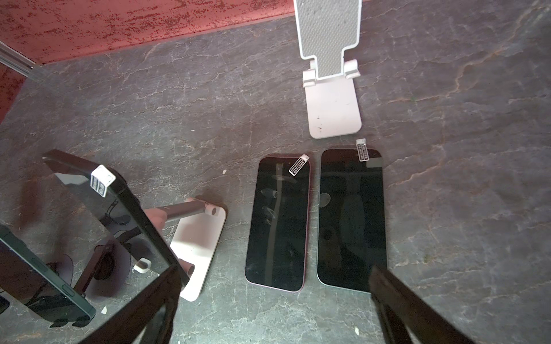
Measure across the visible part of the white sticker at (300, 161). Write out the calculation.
True size ≈ 3.0 cm
Endpoints: (291, 173), (306, 155)
Size in the image = √((306 - 291)² + (173 - 155)²) = 23 px
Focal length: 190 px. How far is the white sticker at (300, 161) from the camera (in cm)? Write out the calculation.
Depth = focal length · true size / size in the image = 190 · 3.0 / 23 = 24.8 cm
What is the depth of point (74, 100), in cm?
44.3
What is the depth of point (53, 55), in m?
0.539
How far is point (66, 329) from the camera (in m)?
0.272
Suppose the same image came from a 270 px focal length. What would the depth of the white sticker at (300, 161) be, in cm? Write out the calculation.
Depth = focal length · true size / size in the image = 270 · 3.0 / 23 = 35.2 cm
